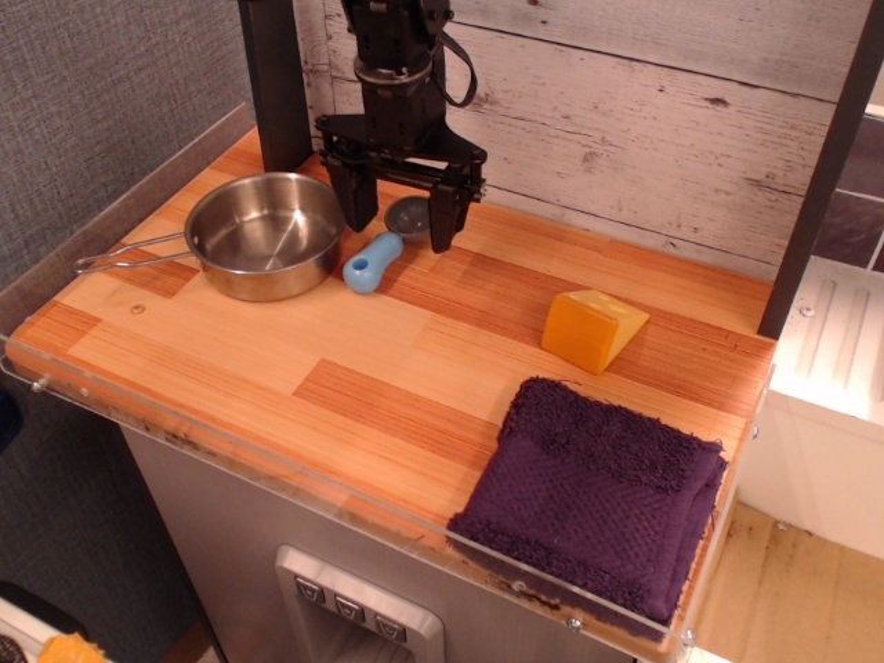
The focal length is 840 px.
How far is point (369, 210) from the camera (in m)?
0.52
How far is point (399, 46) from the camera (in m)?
0.41
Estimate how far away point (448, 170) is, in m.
0.46
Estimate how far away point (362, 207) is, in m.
0.51
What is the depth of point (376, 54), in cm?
41.5
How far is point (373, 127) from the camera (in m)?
0.45
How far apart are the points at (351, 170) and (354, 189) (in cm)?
1.5
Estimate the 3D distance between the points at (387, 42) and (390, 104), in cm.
3.4
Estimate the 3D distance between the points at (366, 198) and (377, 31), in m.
0.12
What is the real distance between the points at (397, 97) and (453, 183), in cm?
5.5
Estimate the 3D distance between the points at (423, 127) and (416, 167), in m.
0.03
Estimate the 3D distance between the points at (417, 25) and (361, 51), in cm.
3.1
